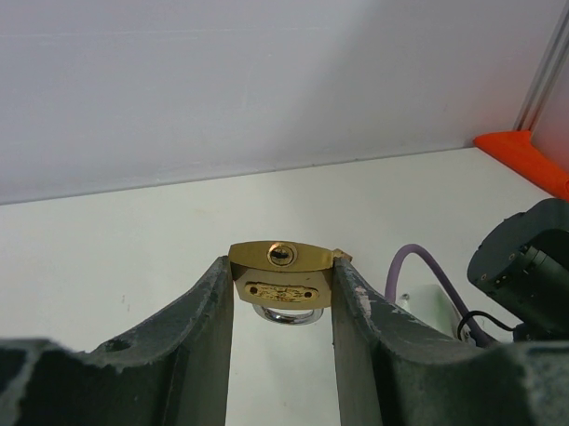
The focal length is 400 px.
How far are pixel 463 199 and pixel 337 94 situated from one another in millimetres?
286

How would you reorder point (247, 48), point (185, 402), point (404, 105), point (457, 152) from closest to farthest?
1. point (185, 402)
2. point (247, 48)
3. point (404, 105)
4. point (457, 152)

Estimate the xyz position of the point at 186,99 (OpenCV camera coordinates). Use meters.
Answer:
(-0.155, -0.180, 0.642)

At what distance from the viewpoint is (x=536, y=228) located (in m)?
0.21

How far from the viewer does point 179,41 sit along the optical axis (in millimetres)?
587

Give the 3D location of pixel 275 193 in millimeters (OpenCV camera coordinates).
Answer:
(-16, -34, 683)

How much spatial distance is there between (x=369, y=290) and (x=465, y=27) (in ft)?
2.49

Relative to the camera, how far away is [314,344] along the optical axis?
44.6 centimetres

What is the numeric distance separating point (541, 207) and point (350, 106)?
1.811 ft

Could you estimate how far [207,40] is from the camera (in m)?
0.60

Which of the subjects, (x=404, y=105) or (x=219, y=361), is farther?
(x=404, y=105)

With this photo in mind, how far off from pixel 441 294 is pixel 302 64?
1.373 ft

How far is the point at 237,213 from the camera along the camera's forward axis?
2.076 feet

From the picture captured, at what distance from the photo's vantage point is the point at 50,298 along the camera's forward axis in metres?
0.48

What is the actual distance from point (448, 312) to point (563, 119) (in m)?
0.58

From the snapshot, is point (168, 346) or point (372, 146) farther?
point (372, 146)

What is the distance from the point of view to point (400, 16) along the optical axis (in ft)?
2.18

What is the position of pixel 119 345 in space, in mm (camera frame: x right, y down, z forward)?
(-31, 25, 76)

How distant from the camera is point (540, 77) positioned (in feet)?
2.69

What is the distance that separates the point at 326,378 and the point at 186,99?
46.4 centimetres

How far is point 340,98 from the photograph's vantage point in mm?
722

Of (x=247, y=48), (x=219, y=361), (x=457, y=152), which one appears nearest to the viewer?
(x=219, y=361)

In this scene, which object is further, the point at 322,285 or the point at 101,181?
the point at 101,181
